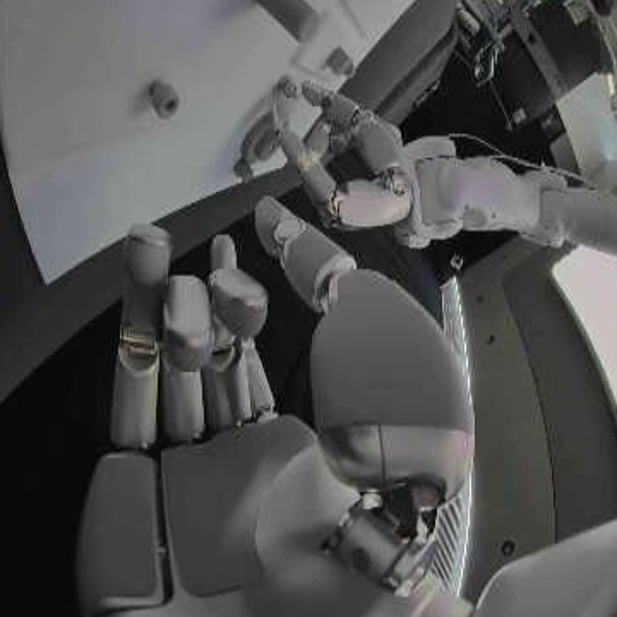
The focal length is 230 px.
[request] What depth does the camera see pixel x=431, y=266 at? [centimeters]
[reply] Roughly 217.2 cm
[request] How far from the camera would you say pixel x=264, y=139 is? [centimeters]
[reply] Roughly 22.1 cm
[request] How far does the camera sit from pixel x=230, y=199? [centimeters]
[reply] Roughly 33.2 cm
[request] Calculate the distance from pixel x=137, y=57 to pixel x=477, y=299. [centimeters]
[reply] Roughly 233.5 cm
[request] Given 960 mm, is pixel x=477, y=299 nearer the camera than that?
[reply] No
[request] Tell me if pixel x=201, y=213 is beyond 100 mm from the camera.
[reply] Yes
